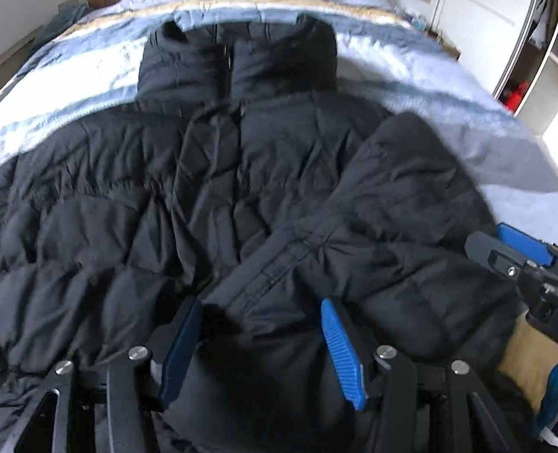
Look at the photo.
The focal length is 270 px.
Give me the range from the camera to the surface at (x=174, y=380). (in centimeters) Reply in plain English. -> Around 6.8 centimetres.
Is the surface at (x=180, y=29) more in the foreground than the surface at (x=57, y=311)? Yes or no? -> No
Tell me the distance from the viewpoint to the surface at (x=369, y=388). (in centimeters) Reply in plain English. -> Looks like 6.1 centimetres.
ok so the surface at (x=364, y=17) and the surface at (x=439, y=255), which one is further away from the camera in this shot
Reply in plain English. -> The surface at (x=364, y=17) is the more distant one.
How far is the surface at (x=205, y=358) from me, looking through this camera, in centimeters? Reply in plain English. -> 10.9 centimetres or so.
